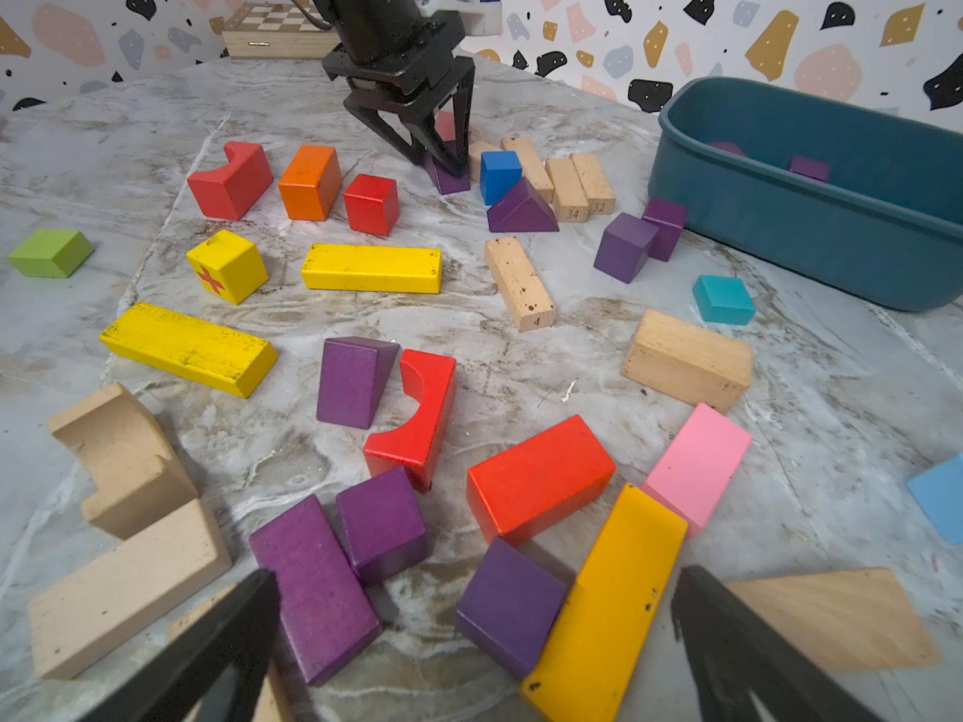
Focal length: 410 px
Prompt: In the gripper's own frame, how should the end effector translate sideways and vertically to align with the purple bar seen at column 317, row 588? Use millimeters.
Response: Go 62 mm to the left and 53 mm down.

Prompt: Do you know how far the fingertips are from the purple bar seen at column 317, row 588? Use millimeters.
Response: Distance is 90 mm.

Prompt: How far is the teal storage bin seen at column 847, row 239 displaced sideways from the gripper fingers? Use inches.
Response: About 9.6 in to the right, I think.

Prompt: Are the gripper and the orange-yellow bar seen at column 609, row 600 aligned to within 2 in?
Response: No

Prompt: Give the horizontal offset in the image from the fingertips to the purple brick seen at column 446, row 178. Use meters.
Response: From here, 0.031 m to the left.

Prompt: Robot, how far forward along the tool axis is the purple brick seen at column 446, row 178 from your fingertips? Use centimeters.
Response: Something like 31.4 cm.

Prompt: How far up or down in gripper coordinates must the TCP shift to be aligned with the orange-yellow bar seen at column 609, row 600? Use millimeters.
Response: You'd move 58 mm down.

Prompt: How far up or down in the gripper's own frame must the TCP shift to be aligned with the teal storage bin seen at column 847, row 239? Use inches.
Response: Shift 1.3 in up.

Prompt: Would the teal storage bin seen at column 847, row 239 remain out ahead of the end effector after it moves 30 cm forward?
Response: No

